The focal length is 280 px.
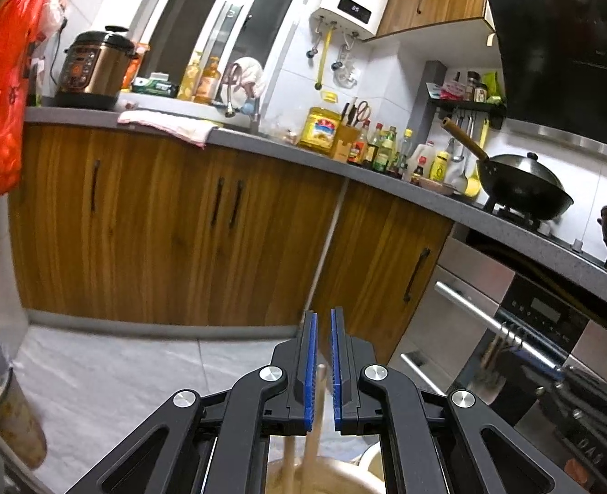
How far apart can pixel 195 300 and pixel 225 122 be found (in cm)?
77.8

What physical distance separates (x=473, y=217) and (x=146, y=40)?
1.608 metres

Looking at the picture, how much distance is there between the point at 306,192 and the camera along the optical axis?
957 millimetres

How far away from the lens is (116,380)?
70.1 centimetres

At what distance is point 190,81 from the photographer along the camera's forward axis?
3.615 ft

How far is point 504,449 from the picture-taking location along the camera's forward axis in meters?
0.042

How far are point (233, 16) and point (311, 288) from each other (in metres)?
1.491

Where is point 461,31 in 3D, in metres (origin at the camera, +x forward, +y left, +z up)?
(0.775, -0.630, 0.908)

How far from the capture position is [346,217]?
983mm

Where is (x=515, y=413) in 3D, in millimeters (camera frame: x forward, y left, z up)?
(376, -427, -346)

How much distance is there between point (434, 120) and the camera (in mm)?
1267

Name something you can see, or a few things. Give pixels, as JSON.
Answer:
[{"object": "pale chopstick", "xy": [316, 423]}]

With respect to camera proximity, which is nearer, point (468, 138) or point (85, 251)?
point (468, 138)

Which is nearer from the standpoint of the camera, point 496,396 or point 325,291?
point 496,396

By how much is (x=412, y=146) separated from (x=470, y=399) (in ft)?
4.762

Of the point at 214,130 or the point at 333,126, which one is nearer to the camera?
the point at 214,130

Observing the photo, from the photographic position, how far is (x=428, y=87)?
1.157 metres

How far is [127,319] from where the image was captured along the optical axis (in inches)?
33.95
